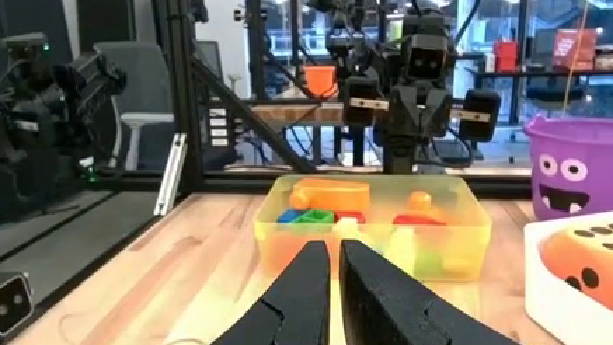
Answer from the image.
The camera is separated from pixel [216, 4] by 3.93 m.
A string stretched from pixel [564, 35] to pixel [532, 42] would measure 0.27 m.
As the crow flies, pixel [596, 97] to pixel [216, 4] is 3.71 m.
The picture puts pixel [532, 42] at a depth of 4.46 m.
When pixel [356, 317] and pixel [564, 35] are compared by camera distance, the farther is pixel [564, 35].
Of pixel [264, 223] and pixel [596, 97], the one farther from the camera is pixel [596, 97].
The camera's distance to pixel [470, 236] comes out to 0.47 m.
